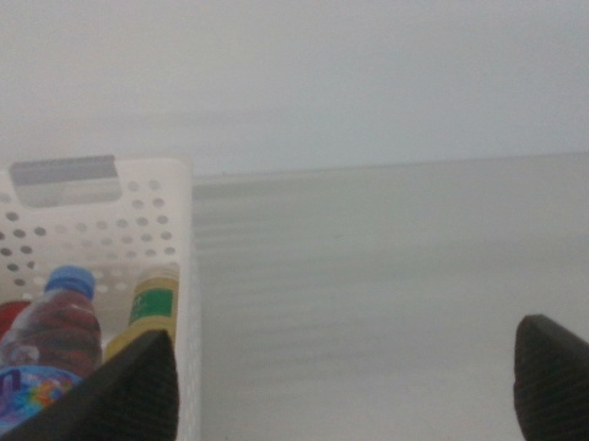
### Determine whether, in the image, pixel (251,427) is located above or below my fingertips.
In the image, pixel (251,427) is below the fingertips.

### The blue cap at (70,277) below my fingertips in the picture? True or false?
False.

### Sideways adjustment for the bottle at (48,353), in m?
Roughly 0.170 m to the left for the bottle at (48,353).

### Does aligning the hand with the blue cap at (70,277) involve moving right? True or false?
False.

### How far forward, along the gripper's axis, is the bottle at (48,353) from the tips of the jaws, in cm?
Around 17.7 cm to go.

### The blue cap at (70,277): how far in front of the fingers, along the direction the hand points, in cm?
Around 25.8 cm to go.

